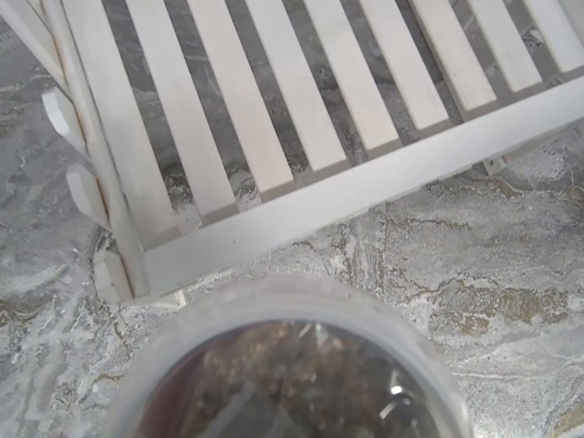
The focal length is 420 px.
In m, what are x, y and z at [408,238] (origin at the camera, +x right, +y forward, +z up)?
(0.096, 0.353, -0.015)

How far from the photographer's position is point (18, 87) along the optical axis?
353mm

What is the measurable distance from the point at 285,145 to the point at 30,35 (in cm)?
12.7

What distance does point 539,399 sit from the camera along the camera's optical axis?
336 millimetres

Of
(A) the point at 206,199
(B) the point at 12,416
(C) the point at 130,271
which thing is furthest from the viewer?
(B) the point at 12,416

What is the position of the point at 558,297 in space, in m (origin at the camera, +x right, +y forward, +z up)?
(0.221, 0.353, -0.061)

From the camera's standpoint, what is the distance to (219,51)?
0.759 ft

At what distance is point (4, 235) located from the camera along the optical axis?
0.328 meters

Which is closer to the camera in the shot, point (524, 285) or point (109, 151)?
point (109, 151)

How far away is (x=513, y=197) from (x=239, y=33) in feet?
0.866

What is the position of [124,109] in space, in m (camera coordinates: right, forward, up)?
(-0.087, 0.222, 0.053)

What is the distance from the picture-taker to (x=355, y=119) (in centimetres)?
22.9

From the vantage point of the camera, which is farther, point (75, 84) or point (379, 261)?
point (379, 261)

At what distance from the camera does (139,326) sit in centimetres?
32.3

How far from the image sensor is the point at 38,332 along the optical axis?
0.317 m

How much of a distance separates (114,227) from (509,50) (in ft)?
0.752

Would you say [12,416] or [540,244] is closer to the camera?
[12,416]

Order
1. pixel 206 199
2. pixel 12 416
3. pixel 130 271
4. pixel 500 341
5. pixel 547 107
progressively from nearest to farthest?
pixel 130 271, pixel 206 199, pixel 547 107, pixel 12 416, pixel 500 341

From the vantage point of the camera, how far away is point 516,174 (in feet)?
1.220

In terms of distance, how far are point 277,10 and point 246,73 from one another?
0.039 meters

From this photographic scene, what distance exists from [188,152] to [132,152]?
0.029 metres

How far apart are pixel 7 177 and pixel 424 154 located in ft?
1.044

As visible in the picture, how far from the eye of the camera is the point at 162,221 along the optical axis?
8.29 inches
